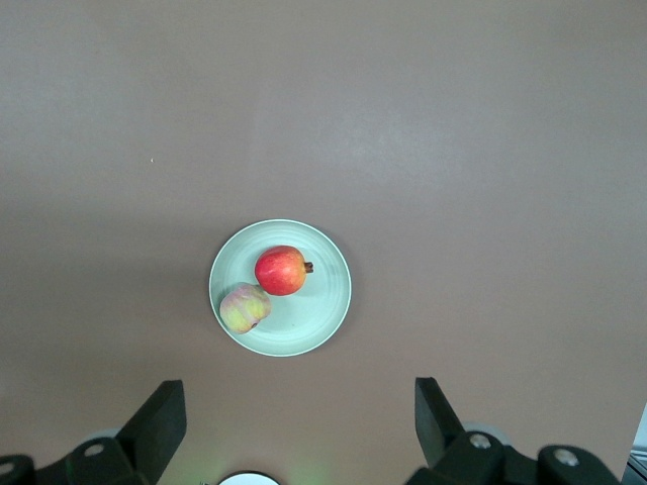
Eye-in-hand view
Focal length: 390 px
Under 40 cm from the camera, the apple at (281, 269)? No
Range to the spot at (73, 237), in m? It's 0.621 m away.
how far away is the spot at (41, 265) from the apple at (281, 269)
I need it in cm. Close to 40.4 cm.
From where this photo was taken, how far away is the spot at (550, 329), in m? The depth is 0.665 m.
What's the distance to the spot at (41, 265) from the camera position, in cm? Maybe 62.7 cm.
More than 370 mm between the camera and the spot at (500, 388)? Yes
